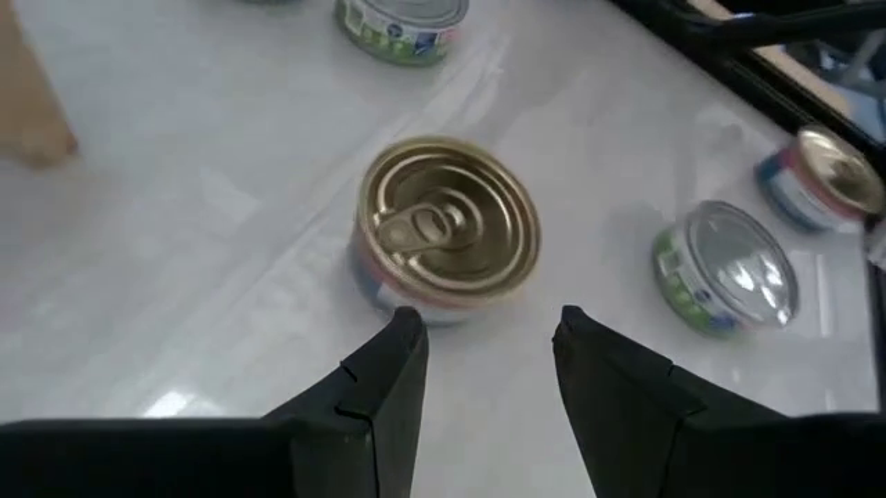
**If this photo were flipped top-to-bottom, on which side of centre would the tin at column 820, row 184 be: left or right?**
right

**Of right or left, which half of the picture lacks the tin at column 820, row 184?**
left

